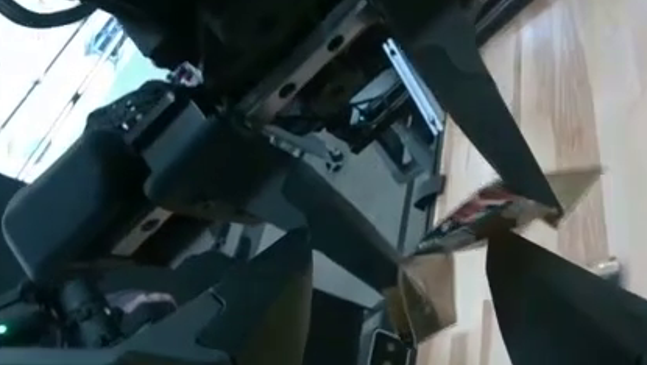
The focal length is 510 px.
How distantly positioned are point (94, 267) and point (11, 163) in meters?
4.759

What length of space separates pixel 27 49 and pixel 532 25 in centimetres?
500.5

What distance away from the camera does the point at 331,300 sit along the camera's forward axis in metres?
2.411

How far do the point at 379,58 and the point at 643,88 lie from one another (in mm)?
327

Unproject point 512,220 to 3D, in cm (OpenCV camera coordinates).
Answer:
(4.2, 0.8, 11.0)

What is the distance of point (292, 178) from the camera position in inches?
5.23

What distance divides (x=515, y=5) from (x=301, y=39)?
1.872ft

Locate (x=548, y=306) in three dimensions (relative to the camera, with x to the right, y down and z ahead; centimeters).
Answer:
(3.5, 1.9, 7.8)

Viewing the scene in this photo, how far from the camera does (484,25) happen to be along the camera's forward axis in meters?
0.663

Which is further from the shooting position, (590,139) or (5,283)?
(5,283)

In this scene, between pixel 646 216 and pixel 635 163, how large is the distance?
4.7 cm

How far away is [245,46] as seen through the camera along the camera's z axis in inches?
5.40

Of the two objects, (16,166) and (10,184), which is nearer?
(10,184)

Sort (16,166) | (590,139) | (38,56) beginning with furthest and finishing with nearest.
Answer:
(38,56)
(16,166)
(590,139)

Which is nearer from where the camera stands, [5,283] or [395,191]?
[5,283]

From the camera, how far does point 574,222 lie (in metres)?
0.397

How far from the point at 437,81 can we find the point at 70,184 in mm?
100

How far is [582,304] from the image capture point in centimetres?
6.9

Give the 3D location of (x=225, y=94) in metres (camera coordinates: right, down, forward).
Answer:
(-0.028, -0.026, 0.146)

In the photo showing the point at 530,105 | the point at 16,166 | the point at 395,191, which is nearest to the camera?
the point at 530,105

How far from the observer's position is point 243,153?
13.3 cm

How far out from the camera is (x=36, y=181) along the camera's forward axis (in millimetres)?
142

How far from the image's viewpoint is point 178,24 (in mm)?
135
